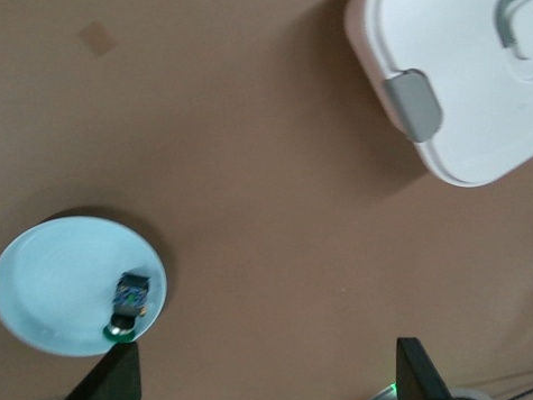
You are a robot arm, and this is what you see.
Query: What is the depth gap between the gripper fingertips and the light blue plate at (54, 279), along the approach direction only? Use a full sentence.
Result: Counting only the direction the gripper points, the light blue plate at (54, 279) is ahead of the jaw tips by 13.4 in.
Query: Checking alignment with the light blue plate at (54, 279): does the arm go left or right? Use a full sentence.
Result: Compared with the jaws, the light blue plate at (54, 279) is off to the left.
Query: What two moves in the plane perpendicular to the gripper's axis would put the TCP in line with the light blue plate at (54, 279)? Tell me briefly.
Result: Move the gripper 11.0 in left and 3.2 in down.
